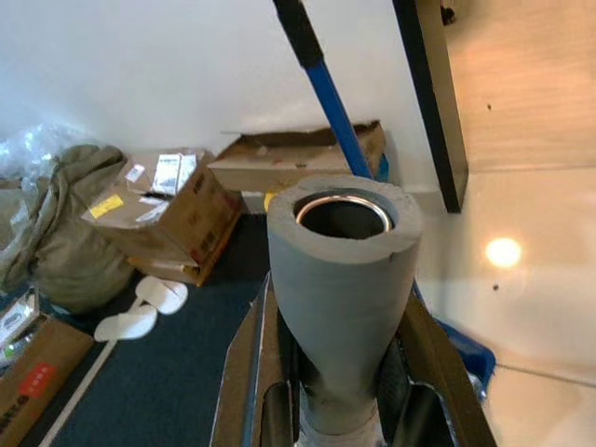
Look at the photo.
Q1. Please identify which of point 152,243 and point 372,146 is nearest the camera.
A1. Point 372,146 is the nearer one.

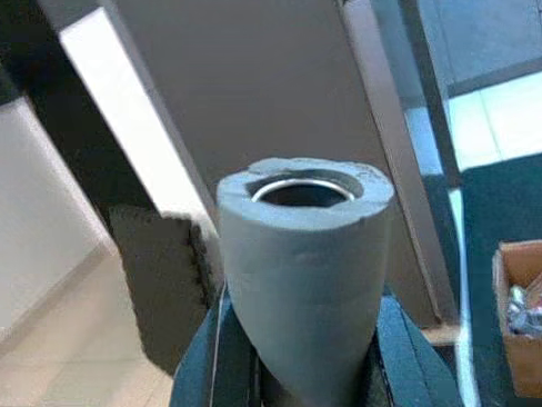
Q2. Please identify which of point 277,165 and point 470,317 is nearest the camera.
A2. Point 277,165 is the nearer one.

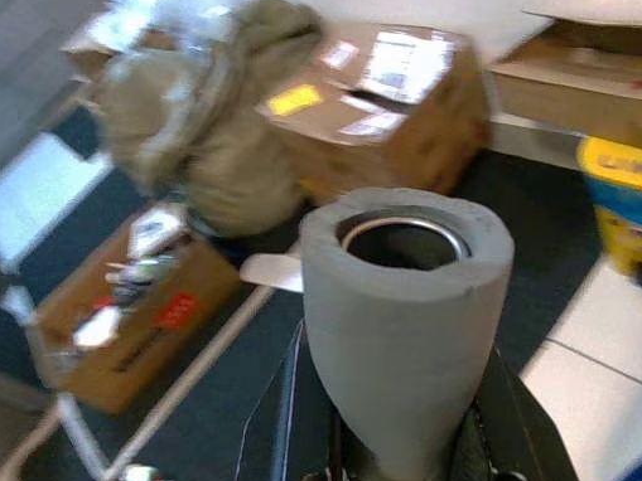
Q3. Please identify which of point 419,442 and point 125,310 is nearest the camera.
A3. Point 419,442 is the nearer one.

